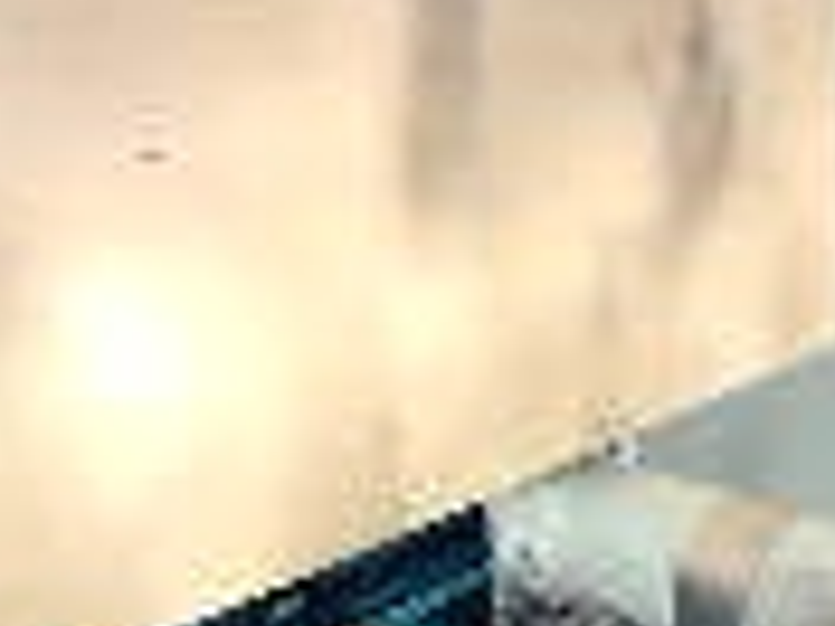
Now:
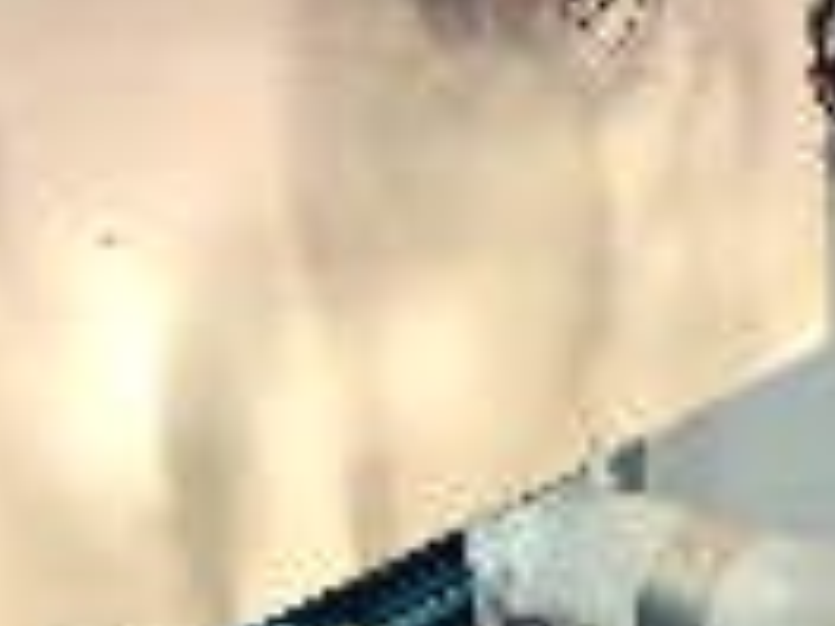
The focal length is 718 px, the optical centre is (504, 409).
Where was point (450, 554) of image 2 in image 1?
[470, 530]
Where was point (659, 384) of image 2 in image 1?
[672, 366]
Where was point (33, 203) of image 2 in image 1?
[23, 142]
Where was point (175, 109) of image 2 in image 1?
[178, 49]
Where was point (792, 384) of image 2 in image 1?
[793, 381]
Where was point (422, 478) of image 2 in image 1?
[429, 456]
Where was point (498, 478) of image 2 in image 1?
[509, 459]
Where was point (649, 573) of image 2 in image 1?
[685, 556]
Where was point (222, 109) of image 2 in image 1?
[228, 51]
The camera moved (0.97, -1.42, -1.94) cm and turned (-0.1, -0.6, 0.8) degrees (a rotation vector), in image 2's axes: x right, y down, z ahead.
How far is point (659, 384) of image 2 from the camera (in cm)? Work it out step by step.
Match in image 1: (672, 366)
Lens distortion: small
Without the rotation = (672, 366) rotated by (0.1, 0.6, -0.8) degrees = (679, 362)
Shift in y = 362 − 384 = -22 px
Pixels from centre = 362 − 409 = -47 px
Depth = (focal length × move down − pixels from centre × move ahead) ÷ shift = (718 × (-1.42) − (-47) × (-1.94)) ÷ (-22) = (-1019.56 − 91.18) ÷ (-22) = -1110.74 ÷ (-22) = 50.5 cm
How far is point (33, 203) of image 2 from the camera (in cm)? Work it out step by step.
Match in image 1: (23, 142)
Lens distortion: too large to triangulate
Depth ≈ 22.9 cm
